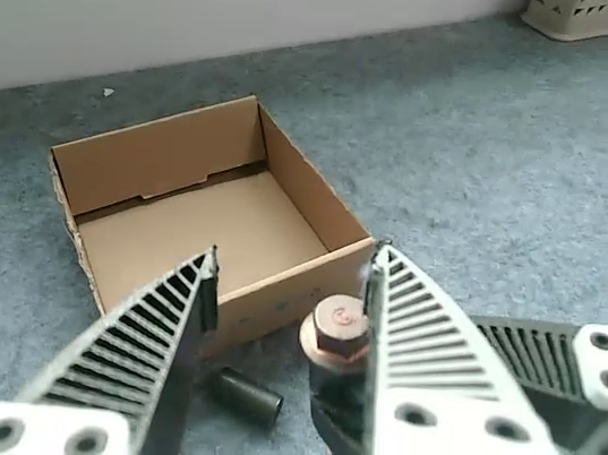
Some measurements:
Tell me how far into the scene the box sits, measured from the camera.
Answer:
The depth is 27.8 cm.
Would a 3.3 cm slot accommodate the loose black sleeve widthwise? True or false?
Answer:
true
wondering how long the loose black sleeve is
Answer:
Looks like 4.0 cm.
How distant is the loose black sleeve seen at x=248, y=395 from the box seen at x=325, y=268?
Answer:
About 7.6 cm.
